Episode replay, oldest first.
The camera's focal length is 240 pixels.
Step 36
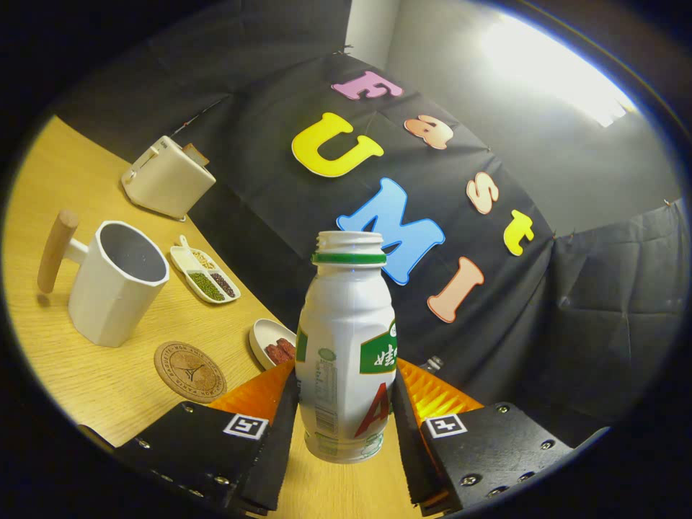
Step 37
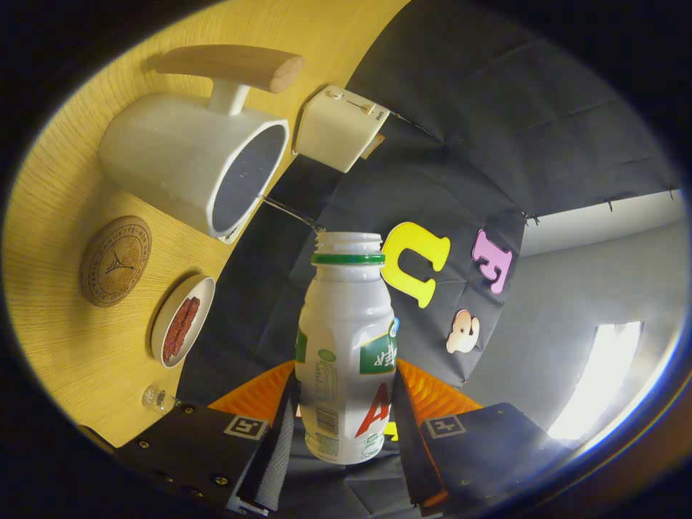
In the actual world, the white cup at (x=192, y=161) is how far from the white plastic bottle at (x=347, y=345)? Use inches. Between the white cup at (x=192, y=161) and the white plastic bottle at (x=347, y=345), the distance is 4.6 inches.
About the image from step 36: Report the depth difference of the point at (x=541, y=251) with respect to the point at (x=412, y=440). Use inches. From the viewpoint, the point at (x=541, y=251) is farther than the point at (x=412, y=440) by approximately 32.5 inches.
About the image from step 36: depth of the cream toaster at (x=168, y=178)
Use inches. In camera coordinates, the cream toaster at (x=168, y=178) has a depth of 16.3 inches.
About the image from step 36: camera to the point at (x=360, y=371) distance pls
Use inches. The point at (x=360, y=371) sits 3.8 inches from the camera.
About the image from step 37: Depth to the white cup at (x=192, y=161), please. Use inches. Relative to the camera, the white cup at (x=192, y=161) sits at a depth of 3.1 inches.
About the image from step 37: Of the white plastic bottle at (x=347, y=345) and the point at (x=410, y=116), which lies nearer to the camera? Between the white plastic bottle at (x=347, y=345) and the point at (x=410, y=116), the one that comes first in depth is the white plastic bottle at (x=347, y=345).
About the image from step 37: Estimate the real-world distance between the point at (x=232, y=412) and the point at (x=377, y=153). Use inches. As the crow flies, the point at (x=232, y=412) to the point at (x=377, y=153) is 42.7 inches.
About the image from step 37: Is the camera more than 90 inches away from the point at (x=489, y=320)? no
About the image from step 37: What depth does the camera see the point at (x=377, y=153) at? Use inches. As far as I can tell, the point at (x=377, y=153) is 37.3 inches from the camera.
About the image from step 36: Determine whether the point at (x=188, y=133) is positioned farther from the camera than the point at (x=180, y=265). yes
